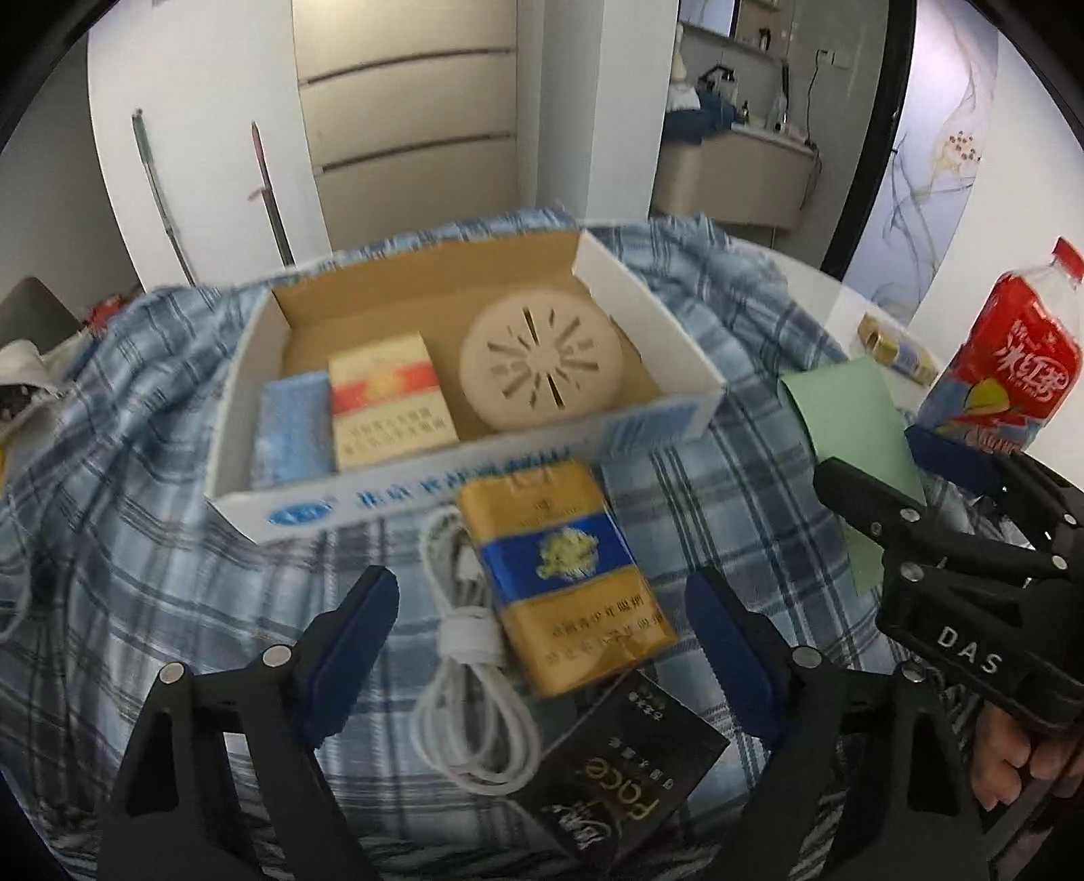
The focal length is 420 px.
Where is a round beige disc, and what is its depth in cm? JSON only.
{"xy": [538, 366], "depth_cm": 20.0}
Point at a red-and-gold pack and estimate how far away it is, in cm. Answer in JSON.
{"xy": [389, 400], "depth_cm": 18.8}
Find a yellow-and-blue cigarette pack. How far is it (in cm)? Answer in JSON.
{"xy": [566, 577], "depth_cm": 14.0}
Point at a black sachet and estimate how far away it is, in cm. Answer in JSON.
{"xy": [629, 766], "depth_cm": 10.3}
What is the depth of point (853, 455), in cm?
13.7
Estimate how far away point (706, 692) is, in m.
0.136
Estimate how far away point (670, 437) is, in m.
0.199
